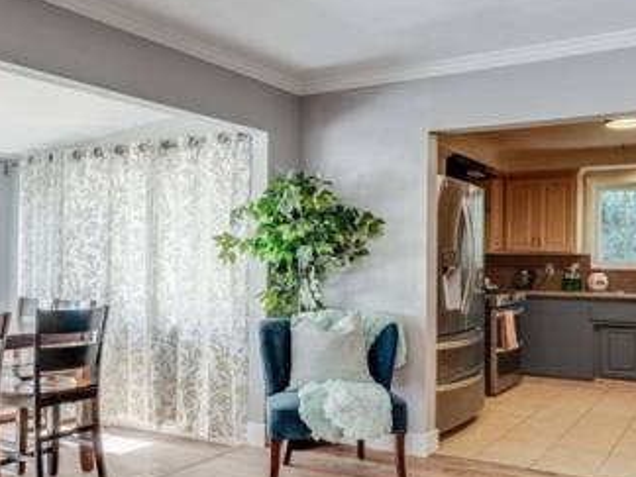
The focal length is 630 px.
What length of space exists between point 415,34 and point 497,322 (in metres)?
3.26

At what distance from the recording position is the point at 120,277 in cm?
537

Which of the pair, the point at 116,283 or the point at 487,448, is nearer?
the point at 487,448

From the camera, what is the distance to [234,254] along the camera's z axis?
4378mm

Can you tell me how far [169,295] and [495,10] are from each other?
125 inches

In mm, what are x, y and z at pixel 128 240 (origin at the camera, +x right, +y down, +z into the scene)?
(-1456, 38, 5328)

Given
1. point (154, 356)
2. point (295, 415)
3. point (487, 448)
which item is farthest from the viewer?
point (154, 356)

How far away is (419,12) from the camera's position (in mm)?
3349

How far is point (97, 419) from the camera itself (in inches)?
150

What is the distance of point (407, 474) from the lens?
3.71 m

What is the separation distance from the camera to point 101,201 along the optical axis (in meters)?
5.56

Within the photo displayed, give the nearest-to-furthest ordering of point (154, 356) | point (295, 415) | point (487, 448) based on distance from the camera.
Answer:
point (295, 415) < point (487, 448) < point (154, 356)

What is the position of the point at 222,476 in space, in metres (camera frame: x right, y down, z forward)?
(-0.55, 1.46, 3.89)

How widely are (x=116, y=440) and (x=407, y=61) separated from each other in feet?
11.2

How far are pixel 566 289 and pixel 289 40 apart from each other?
4779 mm

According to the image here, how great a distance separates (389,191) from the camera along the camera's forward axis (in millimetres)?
4319

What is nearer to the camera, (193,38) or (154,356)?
(193,38)

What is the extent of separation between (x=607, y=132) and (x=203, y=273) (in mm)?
4020

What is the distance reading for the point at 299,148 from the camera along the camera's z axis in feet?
15.7

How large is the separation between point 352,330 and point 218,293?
142 cm

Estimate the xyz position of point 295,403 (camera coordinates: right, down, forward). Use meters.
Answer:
(-0.10, 0.92, 3.50)

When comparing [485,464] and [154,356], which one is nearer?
[485,464]

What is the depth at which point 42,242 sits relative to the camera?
5975mm
